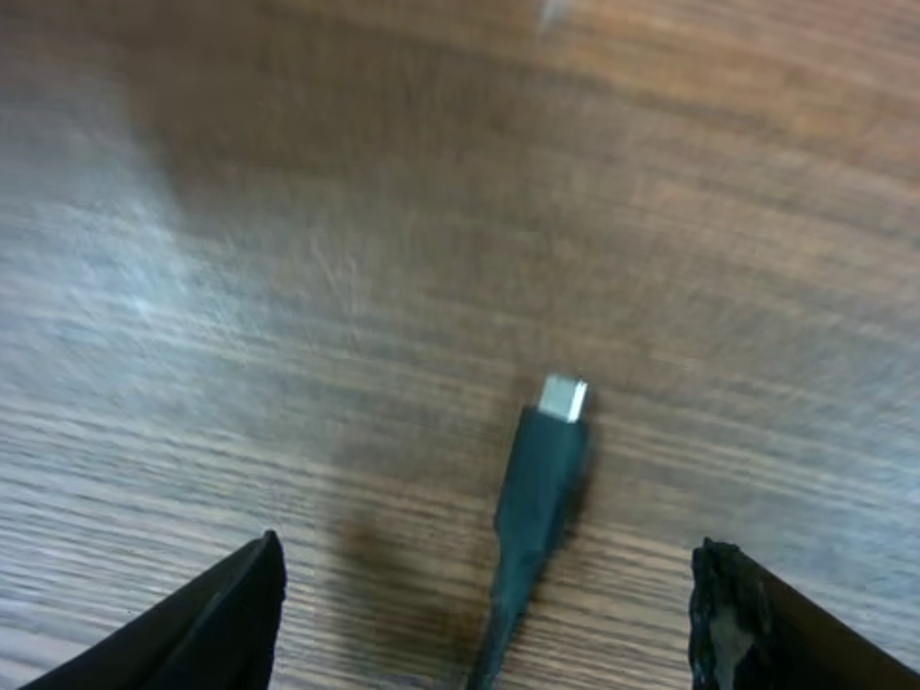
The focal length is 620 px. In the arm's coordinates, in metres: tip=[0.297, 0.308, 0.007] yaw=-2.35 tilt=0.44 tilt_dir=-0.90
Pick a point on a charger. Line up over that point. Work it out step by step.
Charger: at (537, 503)
Where the gripper would land: (486, 540)
Offset right in the image ≈ 0.009 m
Offset up in the image ≈ 0.006 m
Image right, in the arm's axes = (cos(yaw), sin(yaw)) = (cos(-2.35), sin(-2.35)) = (-0.703, -0.711)
Image up, in the arm's axes = (-sin(yaw), cos(yaw)) = (0.711, -0.703)
Move = offset right × image right + offset up × image up = 0.009 × (-0.703, -0.711) + 0.006 × (0.711, -0.703) = (-0.002, -0.011) m
Target = tip + move = (0.297, 0.308) + (-0.002, -0.011) = (0.295, 0.297) m
Length of the move = √((-0.002)² + (-0.011)²) = 0.011 m
Lined up already (within 0.02 m)? 0.011 < 0.02, so yes
